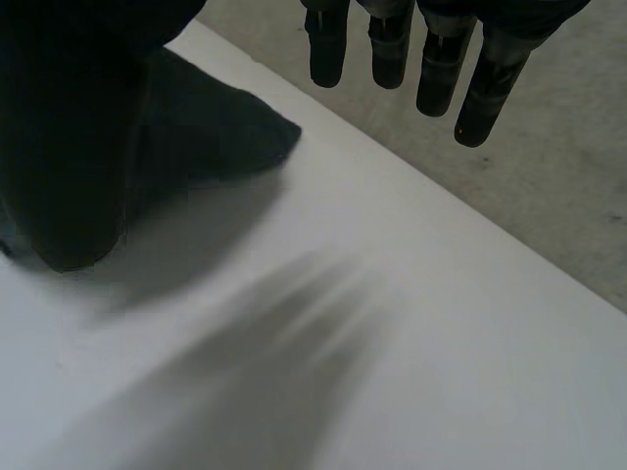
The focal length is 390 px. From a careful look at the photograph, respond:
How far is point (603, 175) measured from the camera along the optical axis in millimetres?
551

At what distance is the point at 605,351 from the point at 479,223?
233 mm

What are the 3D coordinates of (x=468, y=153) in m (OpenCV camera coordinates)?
(0.265, -0.131, 0.642)

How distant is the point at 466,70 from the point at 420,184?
192 mm

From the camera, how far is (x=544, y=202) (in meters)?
0.601

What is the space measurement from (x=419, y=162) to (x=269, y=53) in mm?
385

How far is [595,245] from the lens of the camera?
0.580 metres

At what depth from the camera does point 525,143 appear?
593 mm

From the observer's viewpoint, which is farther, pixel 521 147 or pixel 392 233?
pixel 521 147

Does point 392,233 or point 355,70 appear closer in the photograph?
point 392,233

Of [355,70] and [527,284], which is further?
[355,70]

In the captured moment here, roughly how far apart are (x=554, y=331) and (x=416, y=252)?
196mm

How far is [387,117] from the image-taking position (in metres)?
0.701

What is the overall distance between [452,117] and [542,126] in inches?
5.27

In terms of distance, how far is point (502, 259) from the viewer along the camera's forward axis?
539 millimetres

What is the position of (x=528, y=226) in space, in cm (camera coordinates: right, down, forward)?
(35.5, -0.8, 62.3)

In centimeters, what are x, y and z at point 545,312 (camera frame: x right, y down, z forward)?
(29.5, 10.2, 48.1)

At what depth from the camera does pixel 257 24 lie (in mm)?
791

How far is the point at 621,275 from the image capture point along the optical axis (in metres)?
0.572

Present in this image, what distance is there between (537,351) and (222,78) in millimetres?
575

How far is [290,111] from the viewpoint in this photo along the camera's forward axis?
0.638 m
